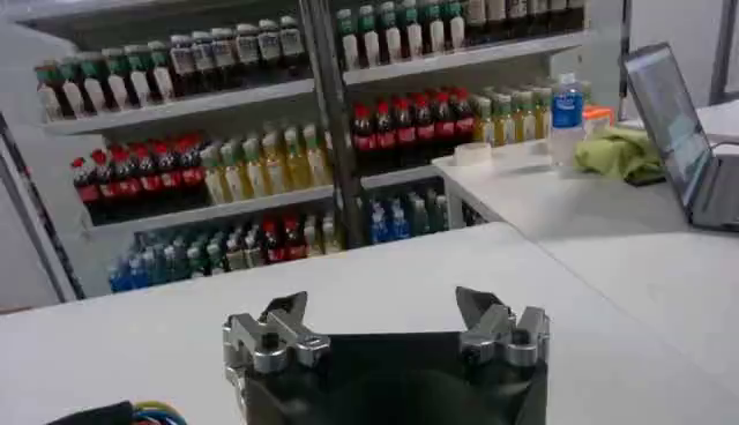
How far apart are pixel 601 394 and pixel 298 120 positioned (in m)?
1.487

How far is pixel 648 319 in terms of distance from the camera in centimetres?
36.8

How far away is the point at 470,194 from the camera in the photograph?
823mm

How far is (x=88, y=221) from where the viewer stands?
1.350 metres

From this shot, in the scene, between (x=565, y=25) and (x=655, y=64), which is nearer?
(x=655, y=64)

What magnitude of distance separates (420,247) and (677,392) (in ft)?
1.183

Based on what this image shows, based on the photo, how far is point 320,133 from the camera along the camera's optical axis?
1.348 m

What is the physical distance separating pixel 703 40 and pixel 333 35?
187.1 centimetres

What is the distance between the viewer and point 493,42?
4.368 ft

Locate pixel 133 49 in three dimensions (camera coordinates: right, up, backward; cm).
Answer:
(-78.5, 55.5, -123.2)

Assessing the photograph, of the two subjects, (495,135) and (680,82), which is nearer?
(680,82)

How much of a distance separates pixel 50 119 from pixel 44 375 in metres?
1.169

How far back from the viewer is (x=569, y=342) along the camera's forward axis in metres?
0.356

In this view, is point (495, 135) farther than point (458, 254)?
Yes

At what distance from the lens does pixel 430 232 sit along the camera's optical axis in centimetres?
144.0

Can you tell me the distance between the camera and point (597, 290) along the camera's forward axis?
1.396 ft

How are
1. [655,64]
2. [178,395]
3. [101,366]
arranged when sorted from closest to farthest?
[178,395]
[101,366]
[655,64]

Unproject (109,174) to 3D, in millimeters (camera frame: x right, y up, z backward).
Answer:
(-907, 153, -1296)

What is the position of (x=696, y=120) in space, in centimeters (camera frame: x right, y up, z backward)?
(61.9, 19.0, -72.7)

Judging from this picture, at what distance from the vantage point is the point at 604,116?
0.968m

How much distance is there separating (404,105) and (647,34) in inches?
52.24

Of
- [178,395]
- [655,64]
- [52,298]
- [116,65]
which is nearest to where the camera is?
[178,395]

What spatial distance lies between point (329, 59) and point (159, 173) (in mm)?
704
